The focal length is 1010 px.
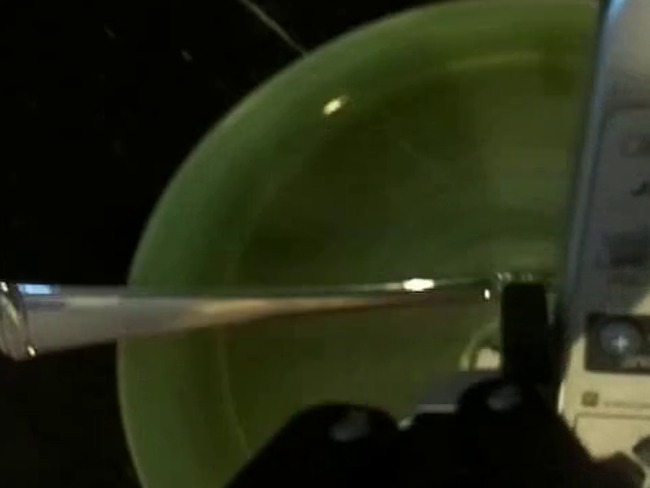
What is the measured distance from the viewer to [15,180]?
253 mm

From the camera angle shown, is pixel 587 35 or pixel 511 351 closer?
pixel 511 351

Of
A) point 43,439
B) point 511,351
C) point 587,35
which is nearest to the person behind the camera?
point 511,351

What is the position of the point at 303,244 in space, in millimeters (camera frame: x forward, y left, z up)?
(242, 5, 0)

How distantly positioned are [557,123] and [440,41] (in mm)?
32

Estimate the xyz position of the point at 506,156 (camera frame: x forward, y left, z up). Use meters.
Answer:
(0.226, -0.041, 0.020)

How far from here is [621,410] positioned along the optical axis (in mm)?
153

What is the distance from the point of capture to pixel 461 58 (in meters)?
0.217

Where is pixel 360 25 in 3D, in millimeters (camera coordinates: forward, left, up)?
(224, -8, 48)

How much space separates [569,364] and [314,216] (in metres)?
0.097

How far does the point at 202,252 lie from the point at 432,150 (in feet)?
0.188

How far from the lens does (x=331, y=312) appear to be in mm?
244

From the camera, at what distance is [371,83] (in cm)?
22.2

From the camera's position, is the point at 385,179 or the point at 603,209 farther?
the point at 385,179

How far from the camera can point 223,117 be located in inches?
9.37

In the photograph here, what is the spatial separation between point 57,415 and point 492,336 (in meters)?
0.114

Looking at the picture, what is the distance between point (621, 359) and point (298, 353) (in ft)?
0.373

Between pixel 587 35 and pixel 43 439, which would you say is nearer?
pixel 587 35

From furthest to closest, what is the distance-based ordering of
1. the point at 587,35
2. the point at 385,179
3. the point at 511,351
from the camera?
the point at 385,179, the point at 587,35, the point at 511,351

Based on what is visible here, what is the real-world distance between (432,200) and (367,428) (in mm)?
121

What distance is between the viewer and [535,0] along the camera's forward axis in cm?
20.0

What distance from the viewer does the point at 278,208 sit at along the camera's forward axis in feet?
0.784

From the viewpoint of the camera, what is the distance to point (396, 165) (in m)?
0.232
